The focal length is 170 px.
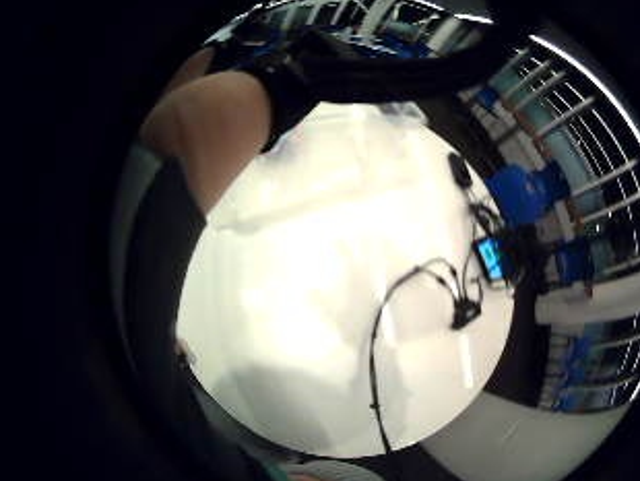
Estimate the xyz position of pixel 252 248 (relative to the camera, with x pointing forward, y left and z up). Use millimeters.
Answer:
(330, 136, -16)

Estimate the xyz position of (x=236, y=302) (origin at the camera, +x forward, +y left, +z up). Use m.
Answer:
(0.304, 0.174, -0.116)

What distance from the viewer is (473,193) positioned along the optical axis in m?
0.319

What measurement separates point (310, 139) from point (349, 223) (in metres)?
0.214

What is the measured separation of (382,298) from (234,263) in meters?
0.298

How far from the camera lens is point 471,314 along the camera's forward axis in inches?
8.64

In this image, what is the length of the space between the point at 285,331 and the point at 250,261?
0.145m

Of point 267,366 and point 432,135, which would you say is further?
point 432,135

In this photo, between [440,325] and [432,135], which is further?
[432,135]

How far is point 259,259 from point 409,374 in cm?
36.9

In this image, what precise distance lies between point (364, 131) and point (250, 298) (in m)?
0.436

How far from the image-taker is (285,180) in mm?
324

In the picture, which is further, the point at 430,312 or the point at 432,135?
the point at 432,135

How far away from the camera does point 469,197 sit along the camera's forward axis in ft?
1.034

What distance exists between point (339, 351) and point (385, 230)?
9.71 inches

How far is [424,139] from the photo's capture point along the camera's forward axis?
1.226ft

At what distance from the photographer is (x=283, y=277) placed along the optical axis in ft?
1.005

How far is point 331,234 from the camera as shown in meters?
0.319

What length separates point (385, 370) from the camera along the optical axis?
0.789ft

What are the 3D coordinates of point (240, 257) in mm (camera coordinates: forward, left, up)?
(328, 165, -32)

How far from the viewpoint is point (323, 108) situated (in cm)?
38.6
